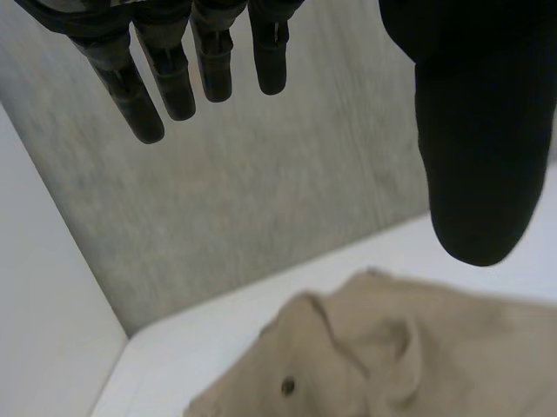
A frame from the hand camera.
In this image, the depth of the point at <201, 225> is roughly 65.8 cm.
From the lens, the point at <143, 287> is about 66.6 cm away.
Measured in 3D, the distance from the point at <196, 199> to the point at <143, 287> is 20.4 cm.
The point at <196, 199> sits 64.7 cm from the camera.
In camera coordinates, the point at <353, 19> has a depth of 61.8 cm.
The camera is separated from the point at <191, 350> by 56.3 cm.
